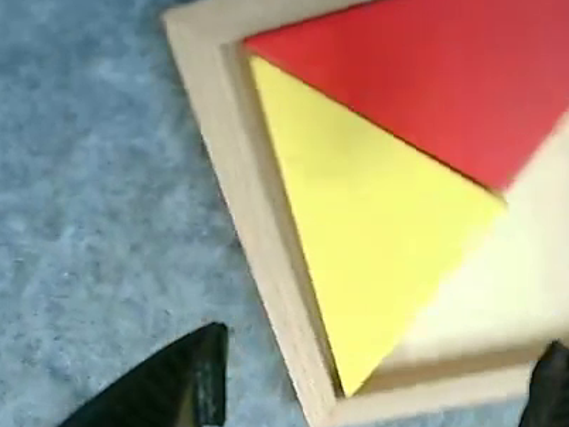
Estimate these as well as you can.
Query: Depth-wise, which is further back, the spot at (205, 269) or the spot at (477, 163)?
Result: the spot at (205, 269)
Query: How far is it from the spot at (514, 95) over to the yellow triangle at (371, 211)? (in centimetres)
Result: 4.0 centimeters
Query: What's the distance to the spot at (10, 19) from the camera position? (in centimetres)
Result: 14.4 centimeters
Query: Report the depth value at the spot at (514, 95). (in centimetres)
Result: 13.5 centimeters
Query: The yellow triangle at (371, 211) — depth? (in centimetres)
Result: 15.1 centimeters
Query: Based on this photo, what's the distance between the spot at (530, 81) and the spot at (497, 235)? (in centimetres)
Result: 4.1 centimeters
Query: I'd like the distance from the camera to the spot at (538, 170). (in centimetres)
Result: 15.2 centimeters
